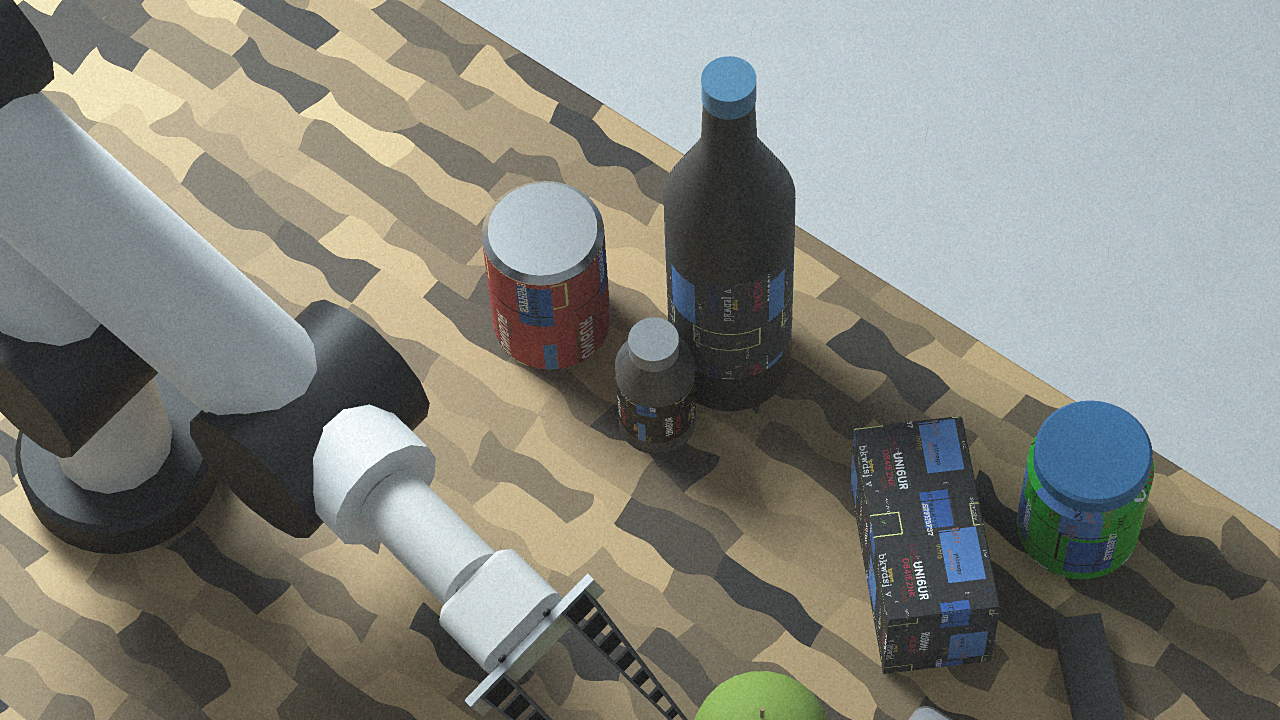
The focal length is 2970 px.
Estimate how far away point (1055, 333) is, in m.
2.700
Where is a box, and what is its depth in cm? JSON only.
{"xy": [923, 545], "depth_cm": 171.1}
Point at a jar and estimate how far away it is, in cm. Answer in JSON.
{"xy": [1085, 490], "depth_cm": 169.6}
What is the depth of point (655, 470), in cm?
182.4
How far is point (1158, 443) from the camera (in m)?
2.640
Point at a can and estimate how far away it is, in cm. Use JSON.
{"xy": [547, 274], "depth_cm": 176.8}
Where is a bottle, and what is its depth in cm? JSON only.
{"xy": [731, 247], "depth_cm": 168.1}
